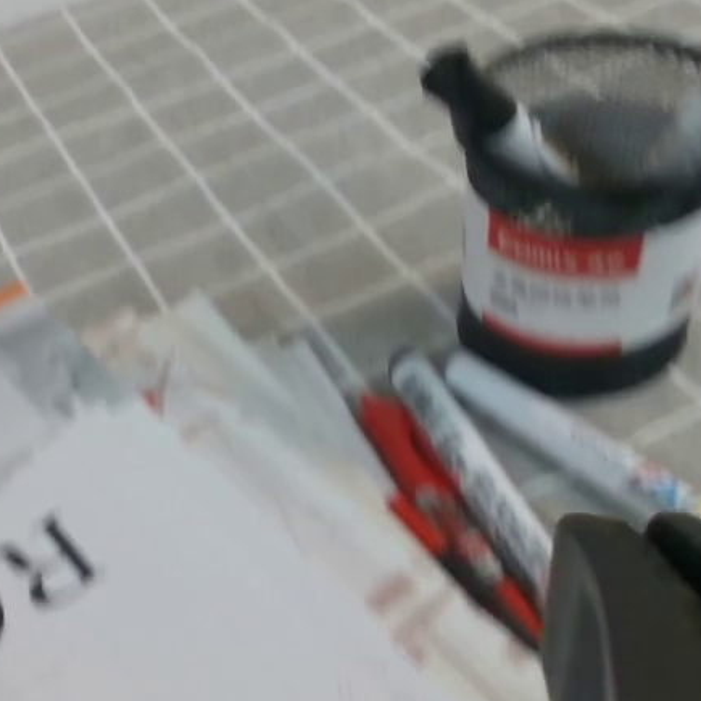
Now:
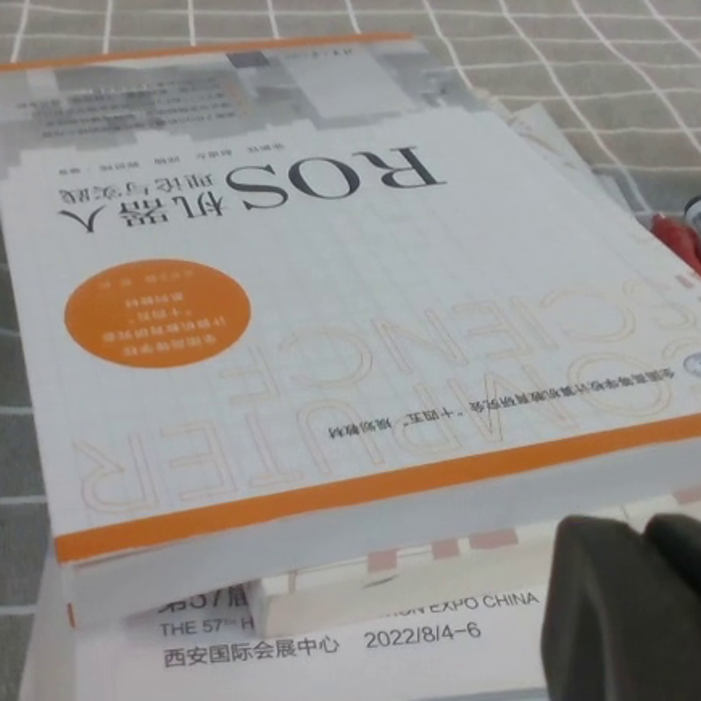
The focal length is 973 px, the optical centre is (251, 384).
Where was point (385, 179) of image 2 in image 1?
[34, 591]
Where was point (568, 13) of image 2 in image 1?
[203, 81]
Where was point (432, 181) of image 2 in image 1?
[89, 569]
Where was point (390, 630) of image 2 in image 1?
out of view
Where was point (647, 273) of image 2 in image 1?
[357, 648]
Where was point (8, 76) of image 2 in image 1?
out of view
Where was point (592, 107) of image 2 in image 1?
[259, 226]
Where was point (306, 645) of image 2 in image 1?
out of view
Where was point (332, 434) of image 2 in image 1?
out of view
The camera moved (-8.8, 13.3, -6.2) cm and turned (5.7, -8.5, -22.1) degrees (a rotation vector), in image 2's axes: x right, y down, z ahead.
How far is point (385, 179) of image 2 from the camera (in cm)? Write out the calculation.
Same point in image 1: (34, 591)
Lens distortion: small
Corrected for the turn = (34, 591) rotated by (-5.7, 8.5, 22.1) degrees = (96, 615)
Disparity in y = 615 − 179 = 436 px
Pixels from centre = 615 − 384 = 231 px
Depth = (focal length × move down − pixels from centre × move ahead) ÷ disparity = (973 × 13.3 − 231 × (-6.2)) ÷ 436 = (12940.9 − (-1432.2)) ÷ 436 = 14373.1 ÷ 436 = 33.0 cm
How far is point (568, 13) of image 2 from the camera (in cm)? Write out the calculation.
Same point in image 1: (203, 81)
Lens distortion: small
Corrected for the turn = (203, 81) rotated by (-5.7, 8.5, 22.1) degrees = (442, 211)
Disparity in y = 211 − 13 = 198 px
Pixels from centre = 211 − 384 = -173 px
Depth = (focal length × move down − pixels from centre × move ahead) ÷ disparity = (973 × 13.3 − (-173) × (-6.2)) ÷ 198 = (12940.9 − 1072.6) ÷ 198 = 11868.3 ÷ 198 = 59.9 cm
